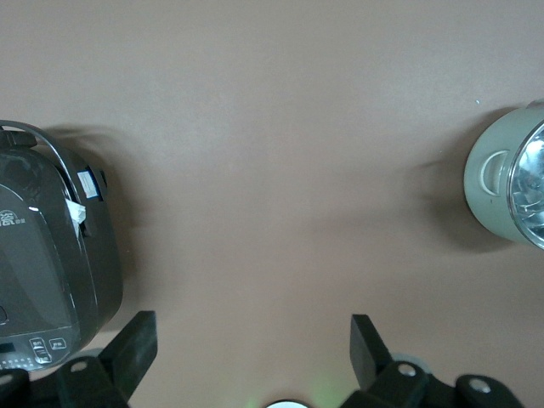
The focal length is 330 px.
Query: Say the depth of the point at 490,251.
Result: 66.1cm
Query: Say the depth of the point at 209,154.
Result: 62.4cm
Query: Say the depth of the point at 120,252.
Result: 66.0cm
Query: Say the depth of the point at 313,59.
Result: 59.4cm
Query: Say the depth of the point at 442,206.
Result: 64.4cm
